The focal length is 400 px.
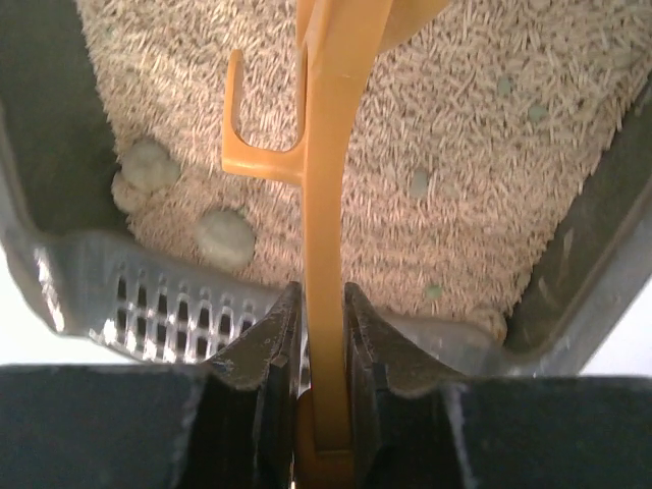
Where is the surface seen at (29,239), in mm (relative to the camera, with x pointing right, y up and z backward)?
(-122, 2, -160)

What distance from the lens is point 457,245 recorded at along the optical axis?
0.191 metres

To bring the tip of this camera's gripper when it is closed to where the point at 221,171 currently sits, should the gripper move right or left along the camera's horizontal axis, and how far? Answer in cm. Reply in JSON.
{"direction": "left", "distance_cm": 5.1}

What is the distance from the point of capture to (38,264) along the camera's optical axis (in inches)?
6.53

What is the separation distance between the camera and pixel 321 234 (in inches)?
3.62

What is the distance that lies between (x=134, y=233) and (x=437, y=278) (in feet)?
0.584

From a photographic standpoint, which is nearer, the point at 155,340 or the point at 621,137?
the point at 621,137

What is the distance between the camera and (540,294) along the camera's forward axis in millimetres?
183

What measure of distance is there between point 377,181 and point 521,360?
0.308 ft

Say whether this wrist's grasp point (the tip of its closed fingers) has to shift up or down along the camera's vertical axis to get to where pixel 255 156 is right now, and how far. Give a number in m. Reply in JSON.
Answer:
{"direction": "up", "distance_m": 0.038}

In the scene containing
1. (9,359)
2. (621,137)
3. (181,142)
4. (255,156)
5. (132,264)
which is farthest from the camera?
(9,359)

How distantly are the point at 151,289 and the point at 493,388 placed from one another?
0.172m

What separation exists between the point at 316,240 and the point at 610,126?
0.439 ft

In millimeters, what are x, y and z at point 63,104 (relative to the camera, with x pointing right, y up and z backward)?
(-121, 64, -180)

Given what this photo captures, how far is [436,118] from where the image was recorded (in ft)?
0.550

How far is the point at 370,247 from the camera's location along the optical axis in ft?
0.644

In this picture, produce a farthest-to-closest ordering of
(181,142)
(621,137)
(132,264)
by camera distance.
(181,142)
(132,264)
(621,137)

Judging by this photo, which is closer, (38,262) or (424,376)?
(424,376)

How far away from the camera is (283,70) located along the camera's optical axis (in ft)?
0.574

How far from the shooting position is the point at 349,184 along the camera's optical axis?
0.607ft

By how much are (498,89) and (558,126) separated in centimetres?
2.8

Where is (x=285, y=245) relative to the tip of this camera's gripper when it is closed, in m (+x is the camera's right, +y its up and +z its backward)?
(-0.021, 0.016, -0.060)

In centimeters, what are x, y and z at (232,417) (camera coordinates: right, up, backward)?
(-1.0, -1.7, -4.0)

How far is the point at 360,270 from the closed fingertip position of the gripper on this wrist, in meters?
0.059

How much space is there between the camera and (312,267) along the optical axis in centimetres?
9.4

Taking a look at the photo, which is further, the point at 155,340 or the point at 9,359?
the point at 9,359

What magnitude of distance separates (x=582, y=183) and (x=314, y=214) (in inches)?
5.31
